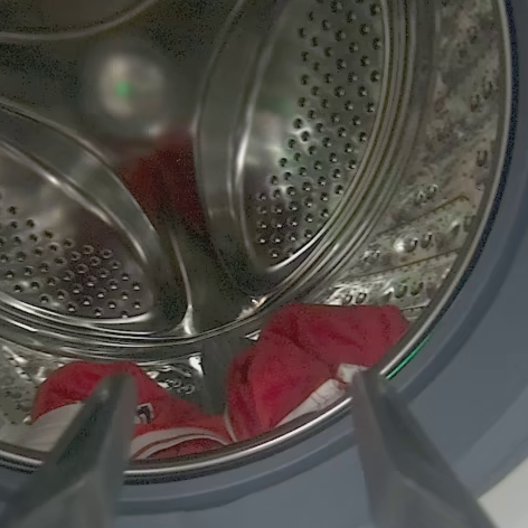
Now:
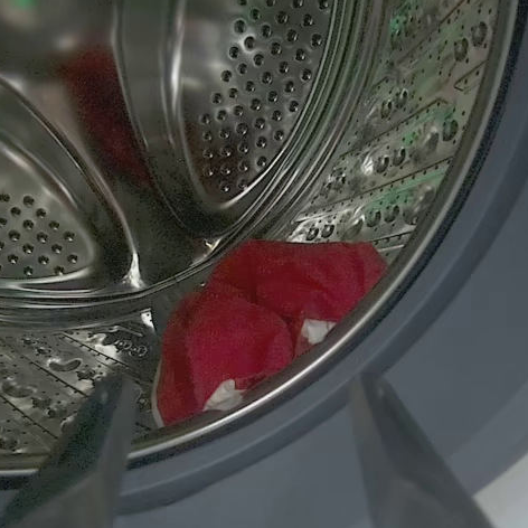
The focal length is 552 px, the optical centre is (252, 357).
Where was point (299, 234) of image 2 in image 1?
[335, 298]
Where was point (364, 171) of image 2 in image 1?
[396, 249]
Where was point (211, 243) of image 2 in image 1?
[258, 300]
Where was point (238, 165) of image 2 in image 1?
[287, 235]
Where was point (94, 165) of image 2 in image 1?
[165, 228]
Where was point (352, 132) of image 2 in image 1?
[389, 215]
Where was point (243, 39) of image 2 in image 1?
[299, 133]
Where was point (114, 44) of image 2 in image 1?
[194, 132]
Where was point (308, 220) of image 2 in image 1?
[344, 287]
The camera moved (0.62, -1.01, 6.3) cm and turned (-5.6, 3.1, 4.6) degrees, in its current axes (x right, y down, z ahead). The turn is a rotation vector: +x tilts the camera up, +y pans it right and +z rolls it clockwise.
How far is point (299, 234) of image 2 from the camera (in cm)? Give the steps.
Match in image 1: (335, 298)
Lens distortion: small
With the camera's turn undone = (335, 298) rotated by (5.6, -3.1, -4.6) degrees = (299, 238)
Shift in y = 238 − 234 = 4 px, too small to triangulate
Estimated depth ≈ 49.4 cm
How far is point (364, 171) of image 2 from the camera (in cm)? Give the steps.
Match in image 1: (396, 249)
Lens distortion: small
With the camera's turn undone = (396, 249) rotated by (5.6, -3.1, -4.6) degrees = (356, 183)
Shift in y = 183 − 171 = 12 px
Pixels from centre = 183 − 357 = -174 px
Depth = (focal length × move down − pixels from centre × move ahead) / shift = (552 × (-1.01) − (-174) × 6.3) / 12 = (-557.52 − (-1096.2)) / 12 = 538.68 / 12 = 44.9 cm
